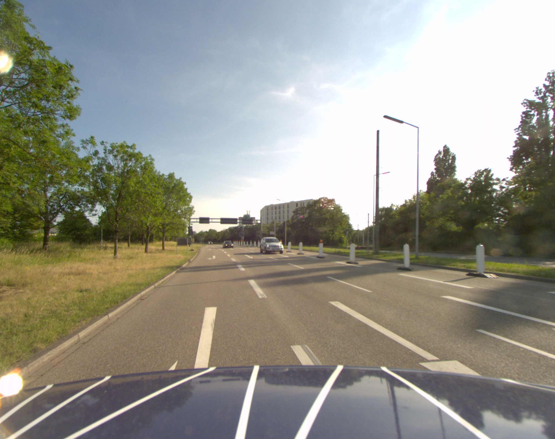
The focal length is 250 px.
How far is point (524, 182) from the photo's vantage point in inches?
1167

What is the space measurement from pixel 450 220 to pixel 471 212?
23.4 ft

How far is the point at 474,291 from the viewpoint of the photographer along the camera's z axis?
26.8 feet

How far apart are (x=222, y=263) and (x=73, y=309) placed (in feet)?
38.2

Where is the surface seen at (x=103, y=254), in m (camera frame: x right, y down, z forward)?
(-15.65, 3.10, 20.61)

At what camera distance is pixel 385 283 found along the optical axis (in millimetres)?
9515

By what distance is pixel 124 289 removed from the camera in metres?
7.53

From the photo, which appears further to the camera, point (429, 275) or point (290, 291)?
point (429, 275)

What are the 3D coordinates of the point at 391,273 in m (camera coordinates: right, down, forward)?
(5.46, 2.65, 12.32)

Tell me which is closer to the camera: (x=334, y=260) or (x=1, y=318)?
(x=1, y=318)

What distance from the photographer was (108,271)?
39.2 ft

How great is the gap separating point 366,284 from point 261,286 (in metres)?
3.84

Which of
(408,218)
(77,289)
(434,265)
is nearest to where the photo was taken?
(77,289)

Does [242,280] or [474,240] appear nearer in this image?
[242,280]

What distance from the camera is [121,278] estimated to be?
9.61 metres

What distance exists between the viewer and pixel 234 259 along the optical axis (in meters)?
20.0

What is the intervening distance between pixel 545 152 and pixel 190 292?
6650 cm

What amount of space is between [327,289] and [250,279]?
132 inches

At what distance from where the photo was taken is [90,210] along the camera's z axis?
2377 centimetres

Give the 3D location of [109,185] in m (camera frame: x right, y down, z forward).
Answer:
(-12.77, -2.56, 17.96)

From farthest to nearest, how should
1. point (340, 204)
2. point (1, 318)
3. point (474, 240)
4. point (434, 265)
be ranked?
point (340, 204)
point (474, 240)
point (434, 265)
point (1, 318)

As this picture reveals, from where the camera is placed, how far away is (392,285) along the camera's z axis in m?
9.09

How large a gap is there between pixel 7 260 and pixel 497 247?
42174 mm
